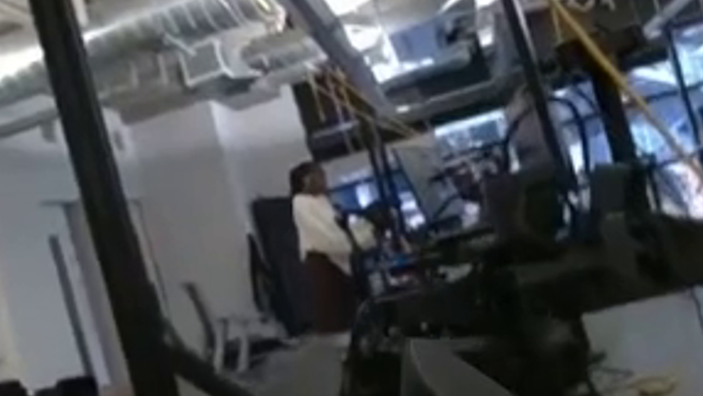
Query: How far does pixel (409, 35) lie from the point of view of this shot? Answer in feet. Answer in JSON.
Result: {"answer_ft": 18.4}
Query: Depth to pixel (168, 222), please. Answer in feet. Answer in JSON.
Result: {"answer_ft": 17.7}
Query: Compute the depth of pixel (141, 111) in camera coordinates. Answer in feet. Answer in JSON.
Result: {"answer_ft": 17.7}
